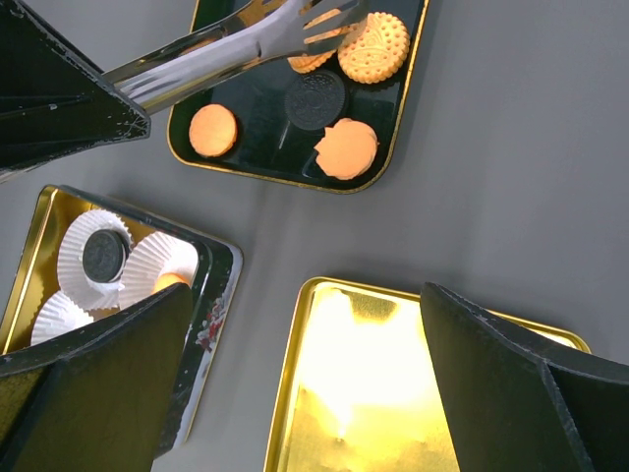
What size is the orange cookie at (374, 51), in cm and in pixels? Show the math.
Real size ≈ 4.8 cm
Endpoints: (352, 78), (400, 21)
Apparent size = sqrt((400 - 352)^2 + (78 - 21)^2) = 75 px
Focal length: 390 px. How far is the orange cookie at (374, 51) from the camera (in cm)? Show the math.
Distance = focal length * real size / apparent size = 390 * 4.8 / 75 = 25.0 cm
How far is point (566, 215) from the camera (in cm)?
22.6
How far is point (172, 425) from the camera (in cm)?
28.1
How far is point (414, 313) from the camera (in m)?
0.251
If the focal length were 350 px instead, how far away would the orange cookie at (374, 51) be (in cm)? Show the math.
Distance = focal length * real size / apparent size = 350 * 4.8 / 75 = 22.4 cm
